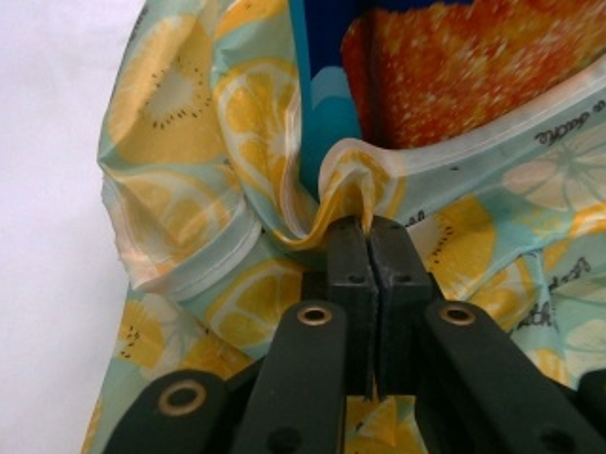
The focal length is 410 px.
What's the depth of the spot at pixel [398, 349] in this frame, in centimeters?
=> It's 7.9 centimeters away.
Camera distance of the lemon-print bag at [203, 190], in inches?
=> About 4.0 inches from the camera.
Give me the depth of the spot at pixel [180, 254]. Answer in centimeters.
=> I'd say 10.0 centimeters.
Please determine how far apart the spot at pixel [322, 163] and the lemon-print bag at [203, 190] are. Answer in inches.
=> About 1.2 inches apart.
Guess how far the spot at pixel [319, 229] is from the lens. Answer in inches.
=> It's 3.9 inches away.
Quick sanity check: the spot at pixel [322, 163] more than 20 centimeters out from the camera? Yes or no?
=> No
